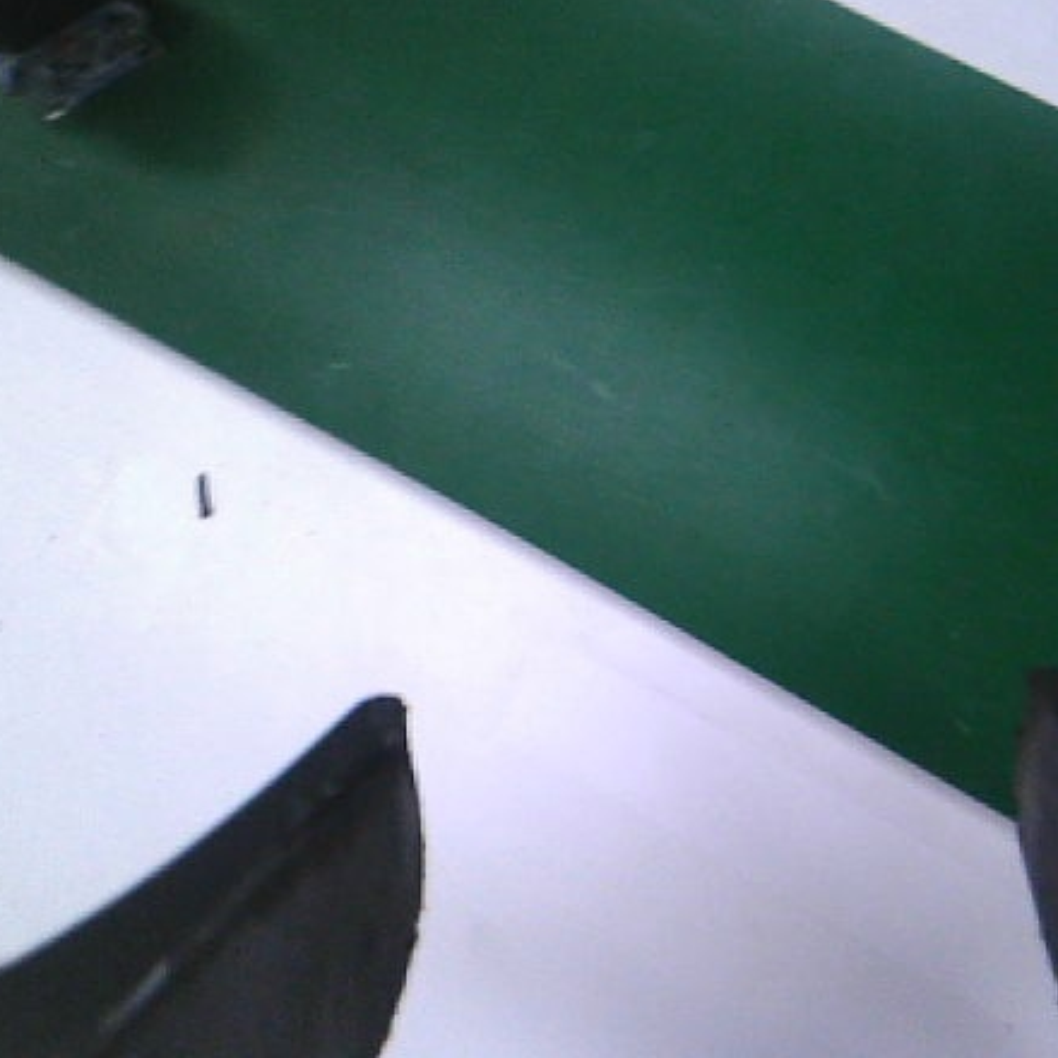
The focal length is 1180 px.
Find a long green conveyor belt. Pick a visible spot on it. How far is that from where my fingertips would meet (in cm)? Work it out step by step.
Where the fingertips would meet: at (737, 778), depth ≈ 11.7 cm
Long green conveyor belt: at (888, 373), depth ≈ 26.7 cm
Ahead = object depth - fingertip depth = 26.7 - 11.7 = 15.0 cm
Right of the fingertips ≈ 3.8 cm
Down from the fingertips ≈ -5.0 cm
Straight-line distance = sqrt(ahead^2 + right^2 + down^2) = sqrt(15.0^2 + 3.8^2 + (-5.0)^2) = 16.3 cm
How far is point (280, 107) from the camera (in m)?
0.28
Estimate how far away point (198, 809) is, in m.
0.32
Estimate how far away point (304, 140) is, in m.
0.28
